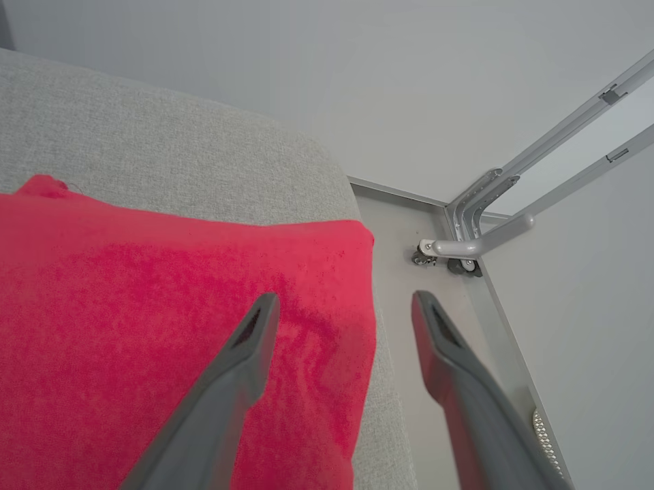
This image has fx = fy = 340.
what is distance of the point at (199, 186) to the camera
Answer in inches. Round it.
The point at (199, 186) is at a depth of 11 inches.
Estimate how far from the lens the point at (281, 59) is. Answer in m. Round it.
Seen from the camera, the point at (281, 59) lies at a depth of 0.54 metres.
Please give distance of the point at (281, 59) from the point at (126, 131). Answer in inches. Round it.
The actual distance between the point at (281, 59) and the point at (126, 131) is close to 13 inches.
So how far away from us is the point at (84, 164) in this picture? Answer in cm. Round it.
The depth of the point at (84, 164) is 25 centimetres.
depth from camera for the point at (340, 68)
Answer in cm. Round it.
The z-distance from the camera to the point at (340, 68) is 56 centimetres.
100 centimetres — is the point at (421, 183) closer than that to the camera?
Yes.
